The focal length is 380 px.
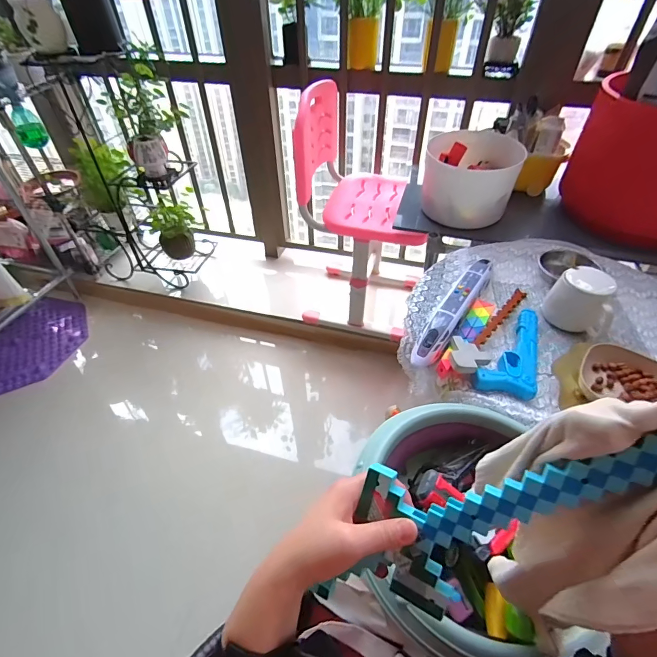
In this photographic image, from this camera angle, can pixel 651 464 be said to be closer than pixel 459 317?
Yes

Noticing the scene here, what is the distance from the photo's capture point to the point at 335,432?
2642 millimetres

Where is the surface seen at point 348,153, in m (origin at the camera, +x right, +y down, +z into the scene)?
(0.071, -0.612, 1.325)

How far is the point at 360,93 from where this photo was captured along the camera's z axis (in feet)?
3.954

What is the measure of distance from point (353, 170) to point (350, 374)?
1367 millimetres

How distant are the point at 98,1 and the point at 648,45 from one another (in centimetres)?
134.9

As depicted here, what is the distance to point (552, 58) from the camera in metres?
1.024

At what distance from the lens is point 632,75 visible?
2.583ft

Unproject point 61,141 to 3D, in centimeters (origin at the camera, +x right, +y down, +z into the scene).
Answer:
(-113.2, -79.5, 160.3)

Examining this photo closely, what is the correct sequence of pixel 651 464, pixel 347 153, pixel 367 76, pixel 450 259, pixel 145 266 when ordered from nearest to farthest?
1. pixel 651 464
2. pixel 450 259
3. pixel 367 76
4. pixel 347 153
5. pixel 145 266

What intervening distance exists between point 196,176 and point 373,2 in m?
0.917

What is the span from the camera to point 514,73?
3.615 ft

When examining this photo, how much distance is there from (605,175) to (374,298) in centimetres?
86.9

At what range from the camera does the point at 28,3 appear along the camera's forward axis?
0.956 m

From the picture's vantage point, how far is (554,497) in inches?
10.32

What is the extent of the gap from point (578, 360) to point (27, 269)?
202.9 cm

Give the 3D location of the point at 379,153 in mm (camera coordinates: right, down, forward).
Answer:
(174, -597, 1289)

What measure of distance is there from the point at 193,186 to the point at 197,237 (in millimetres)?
215

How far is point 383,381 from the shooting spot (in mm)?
2358

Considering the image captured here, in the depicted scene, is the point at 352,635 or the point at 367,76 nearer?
the point at 352,635

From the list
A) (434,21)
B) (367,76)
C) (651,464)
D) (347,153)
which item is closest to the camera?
(651,464)

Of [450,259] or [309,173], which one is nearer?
[450,259]

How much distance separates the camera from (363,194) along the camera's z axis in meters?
1.249
